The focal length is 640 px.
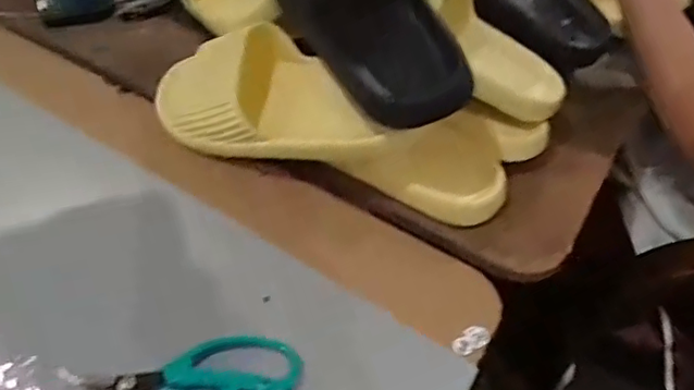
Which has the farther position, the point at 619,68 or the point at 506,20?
the point at 619,68

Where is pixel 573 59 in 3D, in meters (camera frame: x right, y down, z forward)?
(0.217, -0.129, 0.615)

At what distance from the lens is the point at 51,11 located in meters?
0.70

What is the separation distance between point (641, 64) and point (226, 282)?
510 millimetres

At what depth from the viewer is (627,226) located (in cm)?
80.0

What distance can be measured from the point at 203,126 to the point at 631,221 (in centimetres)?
54.9

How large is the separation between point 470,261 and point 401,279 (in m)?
0.06

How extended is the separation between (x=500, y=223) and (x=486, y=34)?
0.19m

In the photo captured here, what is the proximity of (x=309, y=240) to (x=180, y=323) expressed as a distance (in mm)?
126

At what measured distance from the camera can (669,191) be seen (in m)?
0.79

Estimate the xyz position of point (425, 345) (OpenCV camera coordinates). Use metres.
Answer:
(0.055, 0.104, 0.446)

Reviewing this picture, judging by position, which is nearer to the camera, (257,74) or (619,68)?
(257,74)

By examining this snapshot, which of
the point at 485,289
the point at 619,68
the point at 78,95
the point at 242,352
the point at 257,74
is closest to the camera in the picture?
the point at 242,352

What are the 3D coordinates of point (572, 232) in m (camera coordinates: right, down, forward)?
(0.188, 0.031, 0.536)

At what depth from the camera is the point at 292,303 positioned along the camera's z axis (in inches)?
17.87

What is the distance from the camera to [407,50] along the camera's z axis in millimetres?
488

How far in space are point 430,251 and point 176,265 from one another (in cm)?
19.4

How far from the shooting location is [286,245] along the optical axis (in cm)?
51.8

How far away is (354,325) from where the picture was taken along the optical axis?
1.479 feet

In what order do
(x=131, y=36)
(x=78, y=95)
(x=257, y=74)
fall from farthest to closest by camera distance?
(x=131, y=36)
(x=78, y=95)
(x=257, y=74)

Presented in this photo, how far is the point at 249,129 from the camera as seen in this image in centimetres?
51.2

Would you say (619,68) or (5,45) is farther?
(619,68)

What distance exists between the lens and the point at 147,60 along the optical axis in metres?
0.66
